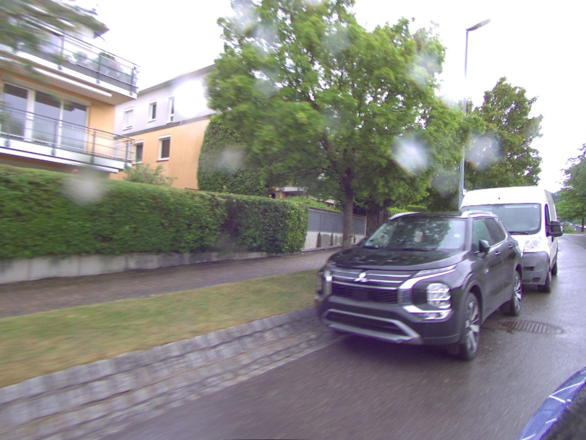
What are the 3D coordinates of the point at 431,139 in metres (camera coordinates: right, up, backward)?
(2.53, 1.43, -6.87)

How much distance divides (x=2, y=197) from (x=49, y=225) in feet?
3.15

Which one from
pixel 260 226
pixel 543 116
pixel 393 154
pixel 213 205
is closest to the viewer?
pixel 393 154

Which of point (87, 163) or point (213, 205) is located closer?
point (213, 205)

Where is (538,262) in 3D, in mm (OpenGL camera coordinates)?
(5149, -858, -8021)

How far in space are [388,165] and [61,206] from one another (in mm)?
6739

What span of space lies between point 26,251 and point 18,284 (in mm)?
678

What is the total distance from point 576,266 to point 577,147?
2743 centimetres

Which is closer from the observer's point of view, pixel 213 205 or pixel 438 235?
pixel 438 235

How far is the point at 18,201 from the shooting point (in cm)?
680

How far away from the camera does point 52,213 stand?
723 cm

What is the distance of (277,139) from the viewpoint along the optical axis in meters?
5.75

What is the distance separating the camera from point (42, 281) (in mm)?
7551

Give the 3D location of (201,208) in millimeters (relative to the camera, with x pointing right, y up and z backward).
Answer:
(-2597, 310, -10162)

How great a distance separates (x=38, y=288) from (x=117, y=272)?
214cm

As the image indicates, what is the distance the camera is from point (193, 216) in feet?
32.5

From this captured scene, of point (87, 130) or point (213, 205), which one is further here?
point (87, 130)

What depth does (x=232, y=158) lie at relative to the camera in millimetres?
7945

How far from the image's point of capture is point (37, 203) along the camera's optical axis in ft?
23.2

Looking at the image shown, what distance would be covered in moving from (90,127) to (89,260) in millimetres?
6508

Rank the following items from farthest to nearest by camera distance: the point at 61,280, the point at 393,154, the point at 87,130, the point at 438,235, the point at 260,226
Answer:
the point at 87,130
the point at 260,226
the point at 61,280
the point at 438,235
the point at 393,154

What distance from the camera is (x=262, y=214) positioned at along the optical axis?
12184 millimetres

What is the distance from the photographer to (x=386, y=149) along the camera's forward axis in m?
6.42
